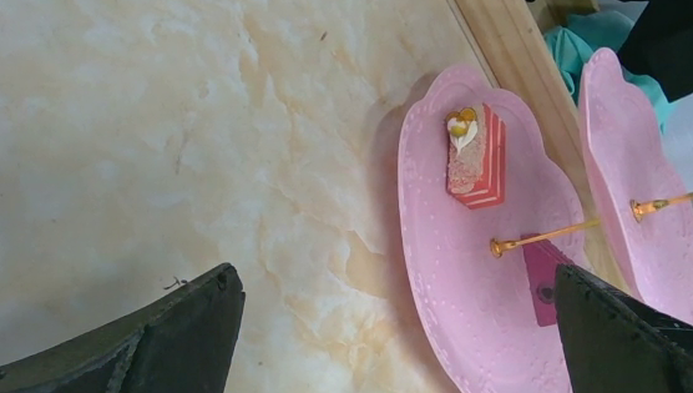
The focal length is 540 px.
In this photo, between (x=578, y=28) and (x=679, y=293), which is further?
(x=578, y=28)

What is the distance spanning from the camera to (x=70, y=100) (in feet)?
0.65

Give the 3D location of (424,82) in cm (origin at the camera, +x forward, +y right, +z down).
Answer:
(37.1, 5.5, -7.9)

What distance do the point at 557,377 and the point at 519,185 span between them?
0.15 metres

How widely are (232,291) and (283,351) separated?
108 millimetres

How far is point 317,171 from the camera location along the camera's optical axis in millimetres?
277

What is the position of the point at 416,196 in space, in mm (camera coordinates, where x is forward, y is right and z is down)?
(322, 43, 0)

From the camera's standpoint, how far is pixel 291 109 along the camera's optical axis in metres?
0.27

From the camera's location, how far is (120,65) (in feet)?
0.71

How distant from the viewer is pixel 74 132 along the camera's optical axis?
0.20 metres

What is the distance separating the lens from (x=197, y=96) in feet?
0.78

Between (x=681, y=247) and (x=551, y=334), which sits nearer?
(x=681, y=247)

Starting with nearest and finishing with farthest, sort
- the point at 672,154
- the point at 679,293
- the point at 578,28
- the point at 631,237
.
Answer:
the point at 631,237
the point at 679,293
the point at 578,28
the point at 672,154

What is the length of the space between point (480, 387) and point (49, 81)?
0.885 ft

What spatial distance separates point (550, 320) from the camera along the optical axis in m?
0.40

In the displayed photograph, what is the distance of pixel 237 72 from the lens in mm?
255

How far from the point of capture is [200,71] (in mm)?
240

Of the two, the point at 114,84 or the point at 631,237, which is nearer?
the point at 114,84

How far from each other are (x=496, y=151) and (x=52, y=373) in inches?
12.34

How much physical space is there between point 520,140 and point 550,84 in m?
0.05

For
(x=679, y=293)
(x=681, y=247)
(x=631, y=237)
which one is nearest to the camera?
(x=631, y=237)

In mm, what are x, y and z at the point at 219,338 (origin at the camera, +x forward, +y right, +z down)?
(128, -29, 33)

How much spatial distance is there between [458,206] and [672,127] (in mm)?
433
